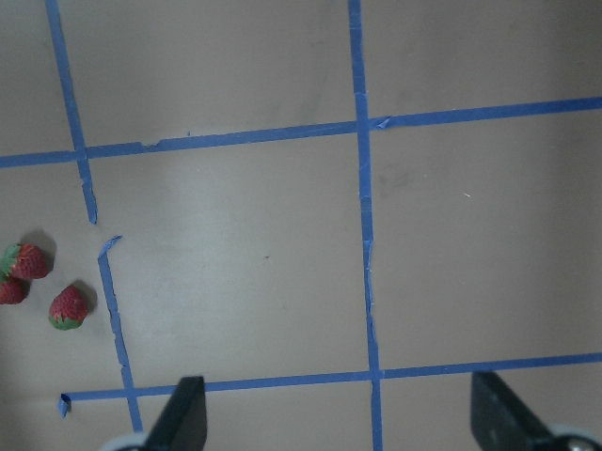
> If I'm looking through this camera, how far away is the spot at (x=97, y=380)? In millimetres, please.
~434 mm
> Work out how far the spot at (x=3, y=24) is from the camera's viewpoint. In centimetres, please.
~35.3 cm
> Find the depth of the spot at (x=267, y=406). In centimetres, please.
~43.7 cm
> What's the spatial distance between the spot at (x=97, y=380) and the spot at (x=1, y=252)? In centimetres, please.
~15.2 cm
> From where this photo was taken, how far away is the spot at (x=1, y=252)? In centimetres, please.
~40.2 cm
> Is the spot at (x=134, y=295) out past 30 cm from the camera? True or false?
true
